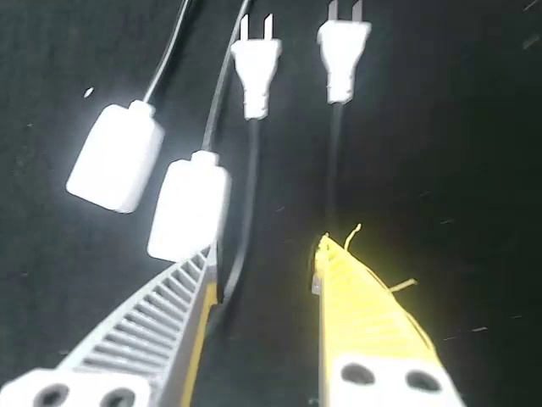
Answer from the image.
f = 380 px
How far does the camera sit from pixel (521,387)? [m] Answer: 0.180 m.
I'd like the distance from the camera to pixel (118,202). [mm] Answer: 184 mm.
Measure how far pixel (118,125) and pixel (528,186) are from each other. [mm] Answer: 202 mm.
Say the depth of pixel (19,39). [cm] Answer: 21.9 cm.
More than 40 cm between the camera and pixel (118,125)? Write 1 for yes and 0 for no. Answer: 0
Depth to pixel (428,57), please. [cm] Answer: 19.9 cm.
